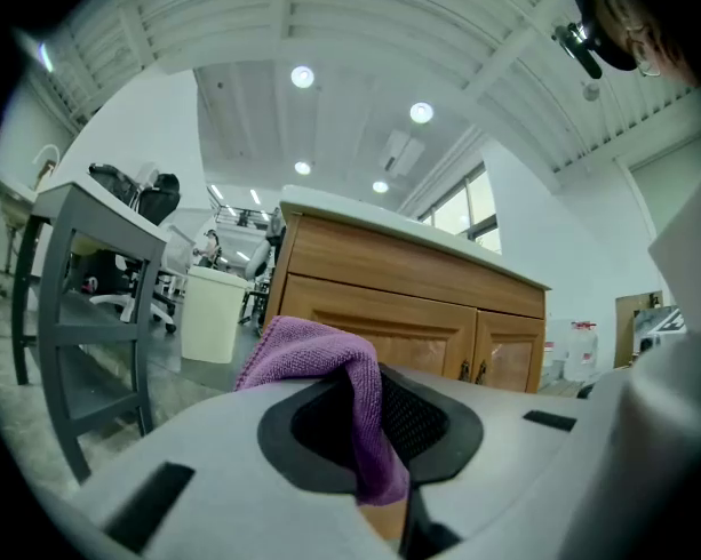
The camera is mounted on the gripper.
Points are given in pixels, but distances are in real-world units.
### Distance, the point at (483, 260) to the point at (300, 221)? Roughly is fine. Answer in a sentence.
The segment joining the point at (483, 260) and the point at (300, 221) has a length of 272 millimetres.

### What's the range from the camera to the point at (492, 169)? Roughly is fine. Answer in a sentence.
In camera coordinates, the point at (492, 169) has a depth of 2672 millimetres.

### Does this frame include the sink cabinet?
Yes.

### Point to a purple cloth, then give the depth in mm. (Use none if it's out of view.)
(339, 345), 88 millimetres

